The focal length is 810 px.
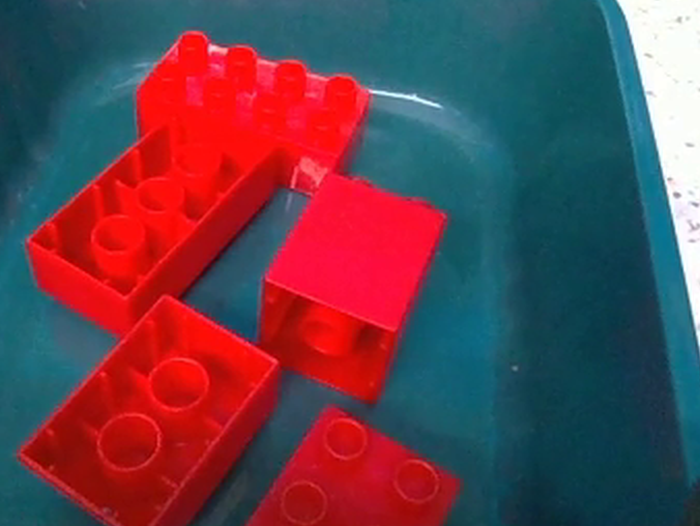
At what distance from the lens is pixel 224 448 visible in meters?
0.17

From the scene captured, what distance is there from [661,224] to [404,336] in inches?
2.89

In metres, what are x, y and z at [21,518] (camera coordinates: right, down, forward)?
(-0.070, 0.054, 0.168)

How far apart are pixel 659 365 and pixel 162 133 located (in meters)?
0.14

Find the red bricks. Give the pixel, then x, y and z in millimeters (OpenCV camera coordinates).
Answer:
[342, 278], at (-2, 3, 182)

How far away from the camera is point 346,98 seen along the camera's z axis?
23.3 centimetres

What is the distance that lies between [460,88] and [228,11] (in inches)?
2.98

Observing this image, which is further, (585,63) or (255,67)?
(255,67)

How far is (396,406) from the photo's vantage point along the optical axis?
0.20 m

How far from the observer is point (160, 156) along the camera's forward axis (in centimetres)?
21.7

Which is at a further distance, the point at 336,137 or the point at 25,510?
the point at 336,137

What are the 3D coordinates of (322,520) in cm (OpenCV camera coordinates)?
(-0.6, 4.9, 15.8)

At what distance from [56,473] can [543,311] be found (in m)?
0.12

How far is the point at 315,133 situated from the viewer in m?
0.22

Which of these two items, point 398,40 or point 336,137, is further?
point 398,40

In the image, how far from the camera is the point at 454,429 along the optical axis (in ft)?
0.64

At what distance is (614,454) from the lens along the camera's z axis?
0.491 feet

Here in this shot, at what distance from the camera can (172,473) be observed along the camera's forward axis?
6.55 inches
